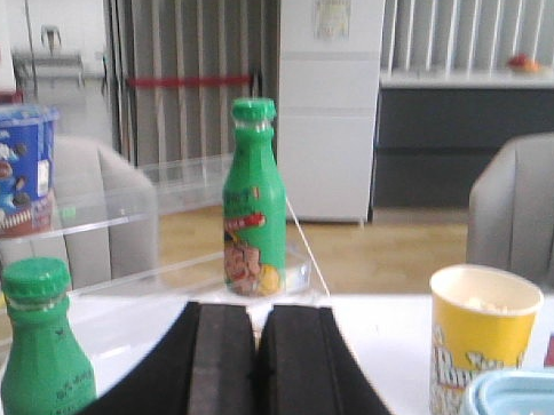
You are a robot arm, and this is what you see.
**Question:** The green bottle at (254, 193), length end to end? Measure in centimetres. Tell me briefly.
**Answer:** About 19.8 cm, I think.

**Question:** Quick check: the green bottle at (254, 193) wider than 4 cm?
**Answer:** yes

